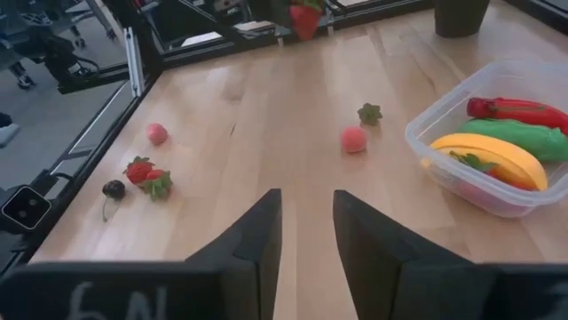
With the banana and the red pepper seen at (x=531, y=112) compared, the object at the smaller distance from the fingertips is the banana.
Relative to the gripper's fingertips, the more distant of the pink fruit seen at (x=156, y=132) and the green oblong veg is the pink fruit.
